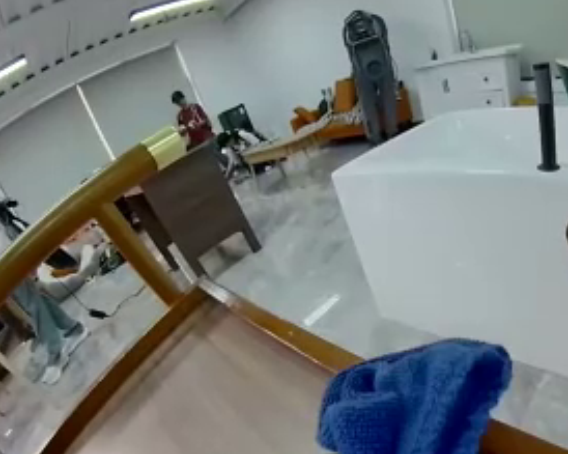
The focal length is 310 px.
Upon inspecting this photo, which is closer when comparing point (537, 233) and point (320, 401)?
point (320, 401)

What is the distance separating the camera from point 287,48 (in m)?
4.769

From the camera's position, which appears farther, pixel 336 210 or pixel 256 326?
pixel 336 210

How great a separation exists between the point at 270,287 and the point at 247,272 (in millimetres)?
331

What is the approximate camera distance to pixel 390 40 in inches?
138.99

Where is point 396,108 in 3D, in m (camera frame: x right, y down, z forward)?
(1.216, -1.420, 3.522)

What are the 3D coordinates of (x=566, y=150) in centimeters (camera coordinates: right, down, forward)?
(71.2, -25.4, 62.5)

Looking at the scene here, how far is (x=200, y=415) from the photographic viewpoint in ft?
0.576

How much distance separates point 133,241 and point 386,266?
80.8 cm

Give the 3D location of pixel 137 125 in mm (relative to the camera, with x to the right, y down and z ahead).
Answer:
(-2300, -1602, 5138)

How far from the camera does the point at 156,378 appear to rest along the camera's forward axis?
234mm

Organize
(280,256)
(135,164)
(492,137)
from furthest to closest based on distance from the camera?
(280,256) → (492,137) → (135,164)

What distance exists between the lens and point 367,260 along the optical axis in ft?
3.310

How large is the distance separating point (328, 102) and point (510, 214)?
4.471m

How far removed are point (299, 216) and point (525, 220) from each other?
202.2 centimetres

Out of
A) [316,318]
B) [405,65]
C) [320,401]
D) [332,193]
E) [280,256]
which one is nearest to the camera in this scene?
[320,401]

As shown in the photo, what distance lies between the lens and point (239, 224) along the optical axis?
2.168 metres

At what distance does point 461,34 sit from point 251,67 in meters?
3.517

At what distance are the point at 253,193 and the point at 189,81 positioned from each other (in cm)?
301.3

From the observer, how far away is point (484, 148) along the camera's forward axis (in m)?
1.027

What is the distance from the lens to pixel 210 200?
2.036 m

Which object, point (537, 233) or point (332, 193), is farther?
point (332, 193)

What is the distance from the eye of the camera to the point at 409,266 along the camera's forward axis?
862mm
